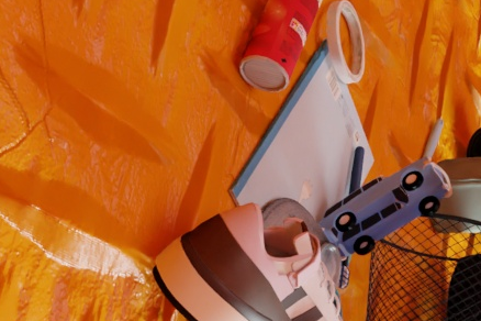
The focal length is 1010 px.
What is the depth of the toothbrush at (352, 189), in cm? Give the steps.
Opposite edges: (360, 146), (341, 288)
True size across the line of sight ≈ 16.3 cm
Size in the image = sqrt((360 - 341)^2 + (288 - 146)^2) = 143 px
Distance from the camera = focal length * true size / size in the image = 1010 * 16.3 / 143 = 115.1 cm
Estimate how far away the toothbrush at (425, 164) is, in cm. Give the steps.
Opposite edges: (443, 121), (400, 187)
True size across the line of sight ≈ 10.7 cm
Size in the image = sqrt((443 - 400)^2 + (187 - 121)^2) = 79 px
Distance from the camera = focal length * true size / size in the image = 1010 * 10.7 / 79 = 136.8 cm
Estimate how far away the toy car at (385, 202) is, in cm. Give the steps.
Opposite edges: (326, 240), (444, 171)
True size across the line of sight ≈ 14.9 cm
Size in the image = sqrt((444 - 326)^2 + (240 - 171)^2) = 137 px
Distance from the camera = focal length * true size / size in the image = 1010 * 14.9 / 137 = 109.8 cm
